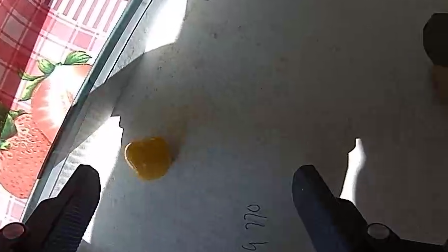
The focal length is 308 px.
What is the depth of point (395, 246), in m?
0.061
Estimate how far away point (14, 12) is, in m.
0.137
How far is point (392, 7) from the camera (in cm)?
15.0
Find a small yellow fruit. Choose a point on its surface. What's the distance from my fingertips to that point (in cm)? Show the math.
Where the fingertips would meet: at (195, 167), depth ~ 13.1 cm
Small yellow fruit: at (147, 158), depth ~ 12.9 cm
Ahead = object depth - fingertip depth = 12.9 - 13.1 = -0.2 cm
Right of the fingertips ~ -2.1 cm
Down from the fingertips ~ -0.4 cm
Total distance = sqrt(ahead**2 + right**2 + down**2) = sqrt((-0.2)**2 + (-2.1)**2 + (-0.4)**2) = 2.1 cm
